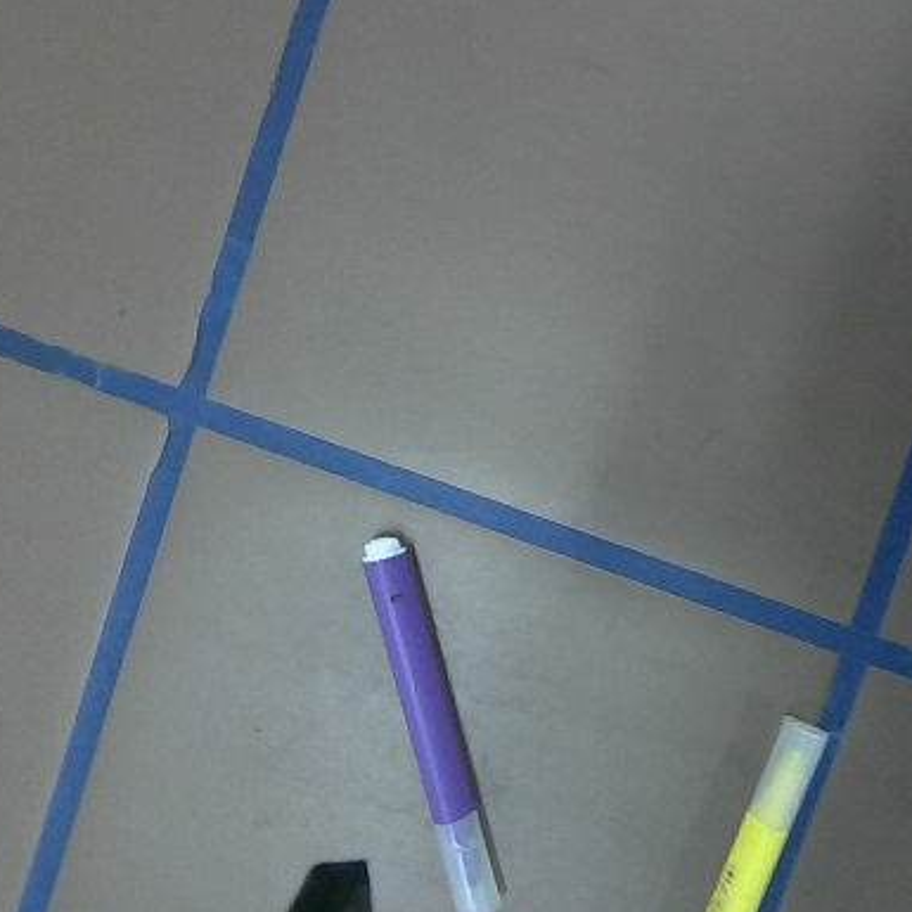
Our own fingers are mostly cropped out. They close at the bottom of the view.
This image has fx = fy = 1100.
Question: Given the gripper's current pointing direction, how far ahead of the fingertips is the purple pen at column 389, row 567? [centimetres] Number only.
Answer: 20.4

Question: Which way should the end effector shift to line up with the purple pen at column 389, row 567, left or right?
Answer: left

